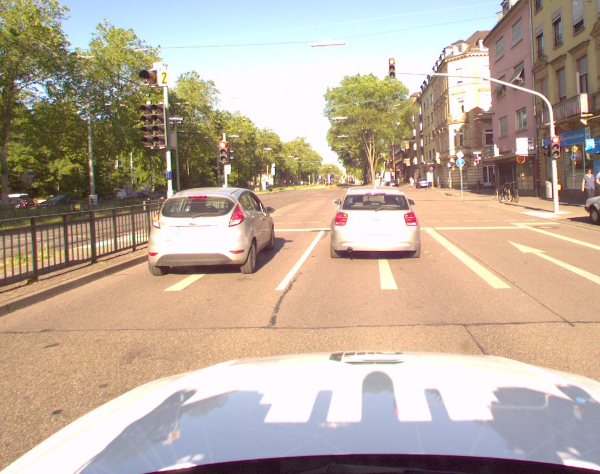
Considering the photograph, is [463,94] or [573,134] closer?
[573,134]

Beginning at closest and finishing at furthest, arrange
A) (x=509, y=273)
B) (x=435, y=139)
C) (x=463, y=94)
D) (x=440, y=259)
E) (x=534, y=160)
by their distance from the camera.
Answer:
(x=509, y=273)
(x=440, y=259)
(x=534, y=160)
(x=463, y=94)
(x=435, y=139)

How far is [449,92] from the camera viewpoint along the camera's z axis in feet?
165

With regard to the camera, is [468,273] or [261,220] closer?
[468,273]

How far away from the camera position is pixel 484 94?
47.9 m

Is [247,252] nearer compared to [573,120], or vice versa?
[247,252]

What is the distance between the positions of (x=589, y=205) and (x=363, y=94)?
55712 mm

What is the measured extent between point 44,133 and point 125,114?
6853 millimetres

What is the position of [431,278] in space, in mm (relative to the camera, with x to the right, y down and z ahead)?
(2094, 639, 6914)

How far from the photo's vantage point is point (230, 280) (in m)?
7.38

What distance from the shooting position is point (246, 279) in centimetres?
744

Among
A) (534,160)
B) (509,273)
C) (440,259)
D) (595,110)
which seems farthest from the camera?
(534,160)

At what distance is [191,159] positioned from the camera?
7493 centimetres

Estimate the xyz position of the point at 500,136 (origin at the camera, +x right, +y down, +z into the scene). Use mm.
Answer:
(16142, -7827, 33345)

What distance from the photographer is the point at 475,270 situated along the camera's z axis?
24.3 ft

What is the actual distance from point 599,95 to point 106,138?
41220 mm

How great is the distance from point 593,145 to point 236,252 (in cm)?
1929

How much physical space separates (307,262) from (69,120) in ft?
142

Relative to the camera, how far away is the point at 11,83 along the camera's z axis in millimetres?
34229

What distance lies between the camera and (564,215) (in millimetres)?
15809

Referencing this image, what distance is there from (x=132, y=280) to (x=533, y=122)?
2727 centimetres

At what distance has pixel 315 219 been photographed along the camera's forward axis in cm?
1726

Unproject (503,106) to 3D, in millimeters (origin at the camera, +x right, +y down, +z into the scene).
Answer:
(16004, -9981, 32351)
